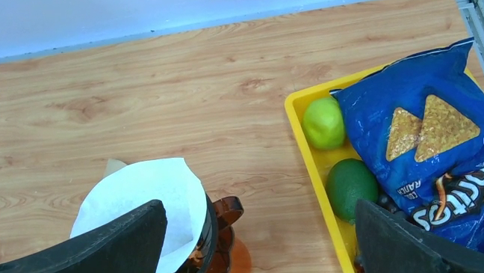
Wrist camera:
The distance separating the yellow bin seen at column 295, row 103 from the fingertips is 33.1cm.
